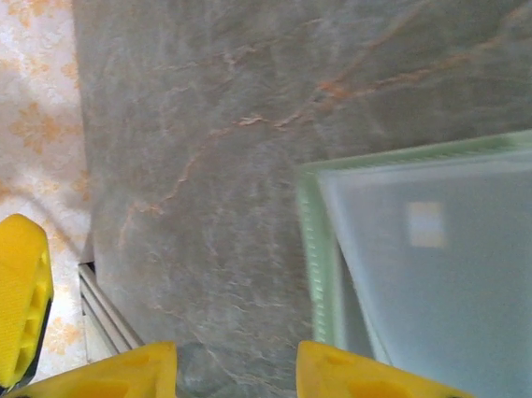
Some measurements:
1. What's the fingertip-to-target distance if the target is the rail at (x=117, y=318)?
30.5 cm
